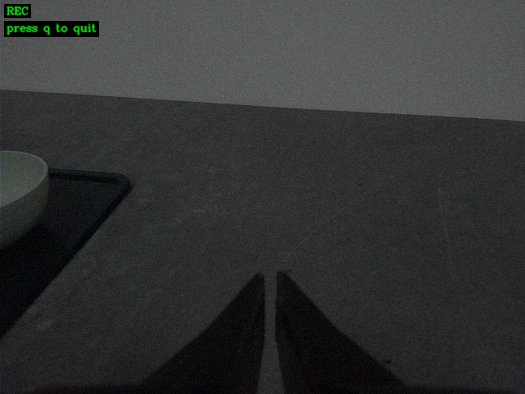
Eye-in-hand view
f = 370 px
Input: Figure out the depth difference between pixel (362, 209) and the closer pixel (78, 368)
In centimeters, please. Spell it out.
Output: seventeen centimetres
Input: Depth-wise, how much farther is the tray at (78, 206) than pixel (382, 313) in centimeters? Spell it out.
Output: eleven centimetres
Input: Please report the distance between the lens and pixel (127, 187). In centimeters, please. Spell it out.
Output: forty-two centimetres
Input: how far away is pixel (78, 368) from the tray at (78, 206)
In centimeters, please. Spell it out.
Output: twenty centimetres
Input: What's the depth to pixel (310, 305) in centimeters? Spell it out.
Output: ten centimetres
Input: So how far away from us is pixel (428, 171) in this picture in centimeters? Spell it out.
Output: fifty centimetres
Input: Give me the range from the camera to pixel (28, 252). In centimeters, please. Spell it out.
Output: thirty-two centimetres
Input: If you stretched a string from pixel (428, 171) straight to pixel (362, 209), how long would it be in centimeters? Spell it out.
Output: fifteen centimetres
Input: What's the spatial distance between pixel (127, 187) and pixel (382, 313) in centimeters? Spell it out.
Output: thirty centimetres
